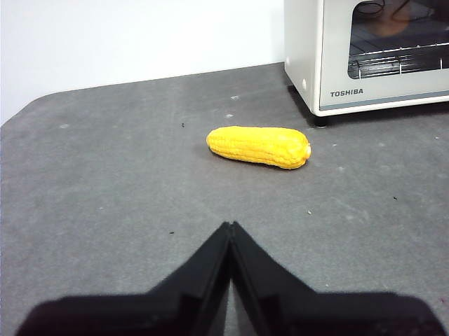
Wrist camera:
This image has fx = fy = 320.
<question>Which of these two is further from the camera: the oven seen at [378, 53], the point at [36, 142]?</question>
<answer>The point at [36, 142] is further.</answer>
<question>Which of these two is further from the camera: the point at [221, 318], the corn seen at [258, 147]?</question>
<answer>The corn seen at [258, 147] is further.</answer>
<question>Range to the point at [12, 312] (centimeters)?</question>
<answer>It's 25.4 cm away.</answer>
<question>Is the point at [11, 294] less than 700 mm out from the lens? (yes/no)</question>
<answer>Yes.</answer>
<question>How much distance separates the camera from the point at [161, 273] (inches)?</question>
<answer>The depth is 10.6 in.</answer>
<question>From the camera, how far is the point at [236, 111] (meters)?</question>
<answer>The point at [236, 111] sits about 0.535 m away.</answer>
